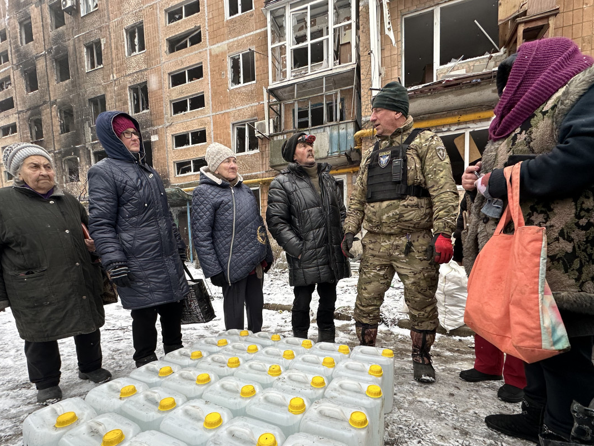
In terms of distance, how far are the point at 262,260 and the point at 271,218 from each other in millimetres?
421

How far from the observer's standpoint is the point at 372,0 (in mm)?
6980

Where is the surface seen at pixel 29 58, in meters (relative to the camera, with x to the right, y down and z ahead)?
(-17.48, -10.72, 17.64)

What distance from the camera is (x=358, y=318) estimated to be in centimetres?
236

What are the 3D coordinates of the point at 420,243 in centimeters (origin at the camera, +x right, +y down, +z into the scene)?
(98, 17, 215)

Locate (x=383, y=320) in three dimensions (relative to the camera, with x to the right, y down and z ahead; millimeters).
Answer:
(1079, 1223, 3400)

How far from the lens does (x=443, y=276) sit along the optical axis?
3109 millimetres

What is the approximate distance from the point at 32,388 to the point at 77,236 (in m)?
1.34

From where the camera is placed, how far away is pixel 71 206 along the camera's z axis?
93.4 inches

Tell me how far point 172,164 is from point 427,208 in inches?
536

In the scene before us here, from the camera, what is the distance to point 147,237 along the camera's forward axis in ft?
7.26

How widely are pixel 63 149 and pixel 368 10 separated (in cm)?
1835

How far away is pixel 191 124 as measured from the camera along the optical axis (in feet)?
41.9

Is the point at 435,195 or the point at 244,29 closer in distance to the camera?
the point at 435,195

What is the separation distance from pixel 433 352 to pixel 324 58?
32.8 feet

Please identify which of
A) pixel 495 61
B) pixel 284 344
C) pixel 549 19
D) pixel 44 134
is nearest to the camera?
pixel 284 344

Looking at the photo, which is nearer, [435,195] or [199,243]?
[435,195]

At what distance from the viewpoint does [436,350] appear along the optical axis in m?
2.68

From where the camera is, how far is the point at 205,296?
2.65m

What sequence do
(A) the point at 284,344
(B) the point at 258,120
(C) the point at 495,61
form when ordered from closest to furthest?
(A) the point at 284,344
(C) the point at 495,61
(B) the point at 258,120

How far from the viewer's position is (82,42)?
15644 mm

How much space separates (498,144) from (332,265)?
1593 millimetres

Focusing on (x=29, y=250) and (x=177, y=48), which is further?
(x=177, y=48)
